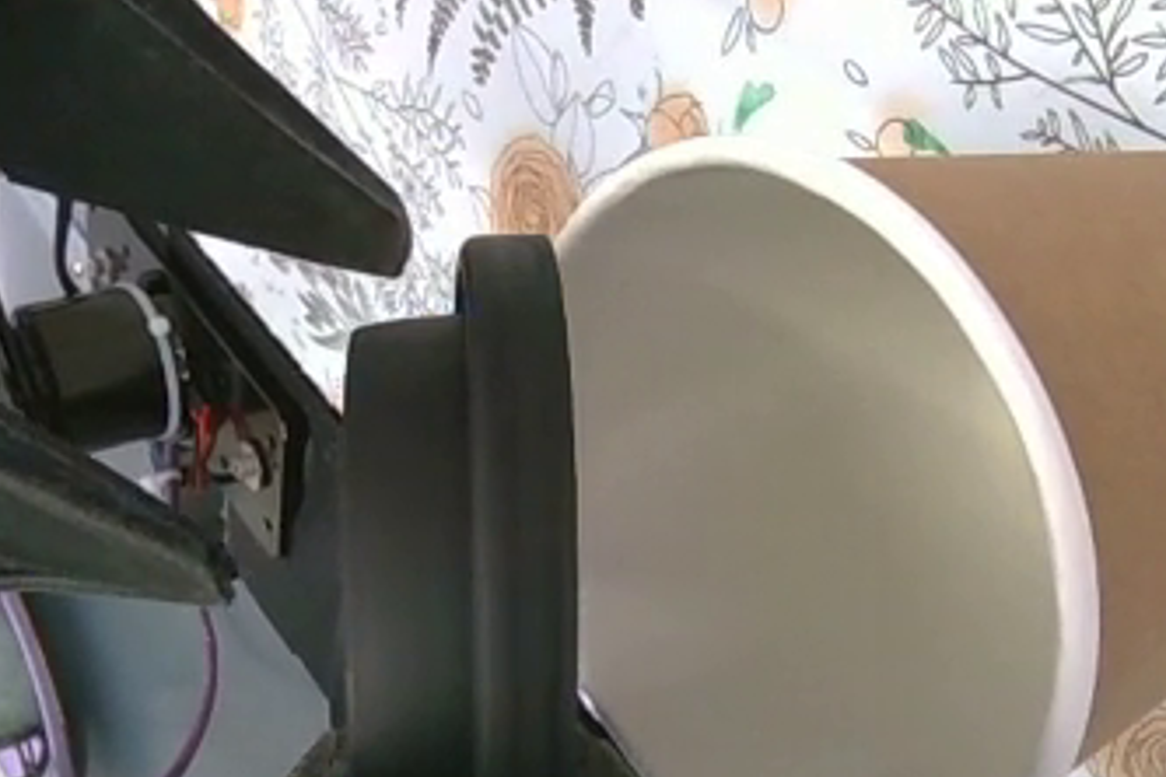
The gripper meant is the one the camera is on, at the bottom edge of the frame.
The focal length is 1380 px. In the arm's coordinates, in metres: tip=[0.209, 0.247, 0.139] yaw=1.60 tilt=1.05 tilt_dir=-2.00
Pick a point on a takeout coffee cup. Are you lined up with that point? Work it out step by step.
Takeout coffee cup: at (821, 369)
Where the gripper would land if lowered vertically: (951, 587)
Error right in the picture ~ -0.023 m
Error up in the picture ~ 0.025 m
Picture right, in the arm's axes = (cos(yaw), sin(yaw)) = (cos(1.60), sin(1.60)) = (-0.029, 1.000)
Picture up, in the arm's axes = (-sin(yaw), cos(yaw)) = (-1.000, -0.029)
Move = error right * picture right + error up * picture up = -0.023 * (-0.029, 1.000) + 0.025 * (-1.000, -0.029) = (-0.024, -0.024) m
New position = tip + move = (0.209, 0.247) + (-0.024, -0.024) = (0.185, 0.223) m
Distance to move = sqrt((-0.024)**2 + (-0.024)**2) = 0.034 m
Lined up (within 0.02 m)? 0.034 >= 0.02, so no
